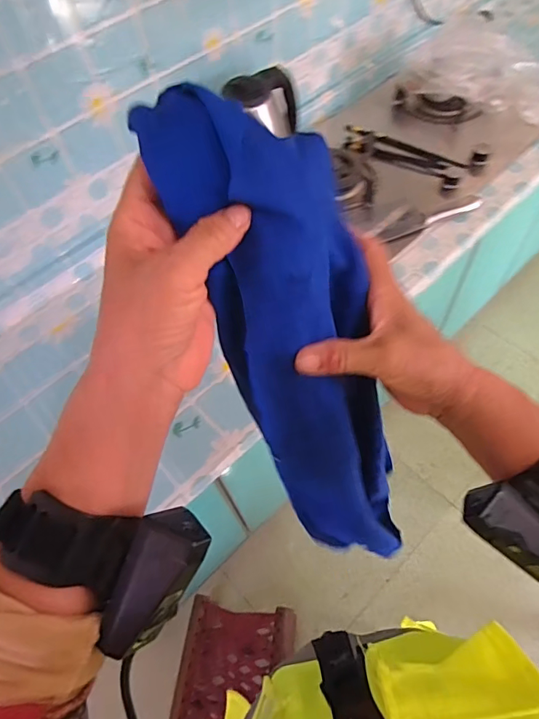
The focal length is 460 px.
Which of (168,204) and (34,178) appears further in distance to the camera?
(34,178)

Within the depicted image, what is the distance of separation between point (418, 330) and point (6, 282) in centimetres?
77.3

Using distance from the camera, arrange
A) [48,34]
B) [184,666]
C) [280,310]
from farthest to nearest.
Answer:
[184,666] > [48,34] > [280,310]

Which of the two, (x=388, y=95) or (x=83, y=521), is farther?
(x=388, y=95)

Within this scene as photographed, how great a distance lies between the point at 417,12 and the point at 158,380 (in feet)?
4.540

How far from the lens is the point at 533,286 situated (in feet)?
6.178

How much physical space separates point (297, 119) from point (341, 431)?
2.799 ft

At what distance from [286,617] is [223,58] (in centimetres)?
119.2

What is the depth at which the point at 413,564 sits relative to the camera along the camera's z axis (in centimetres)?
126.0

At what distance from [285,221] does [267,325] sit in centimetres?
6.3

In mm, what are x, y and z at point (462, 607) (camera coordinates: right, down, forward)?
(507, 652, 1204)

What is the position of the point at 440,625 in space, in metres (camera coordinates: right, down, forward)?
(0.456, 0.708, 1.218)

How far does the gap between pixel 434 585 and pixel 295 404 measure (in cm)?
116.2

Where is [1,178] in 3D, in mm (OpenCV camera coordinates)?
(-425, -287, 726)

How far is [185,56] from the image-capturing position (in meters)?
0.817

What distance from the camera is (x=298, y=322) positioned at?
0.286 m

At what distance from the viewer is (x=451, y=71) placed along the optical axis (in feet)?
3.395

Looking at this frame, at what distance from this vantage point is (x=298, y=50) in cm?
97.6

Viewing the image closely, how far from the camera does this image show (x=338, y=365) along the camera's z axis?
11.64 inches

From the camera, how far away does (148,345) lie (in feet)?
0.724

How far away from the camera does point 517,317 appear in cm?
177.0

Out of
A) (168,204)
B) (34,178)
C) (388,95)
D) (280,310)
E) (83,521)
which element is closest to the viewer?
(83,521)

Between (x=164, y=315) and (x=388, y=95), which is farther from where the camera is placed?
(x=388, y=95)
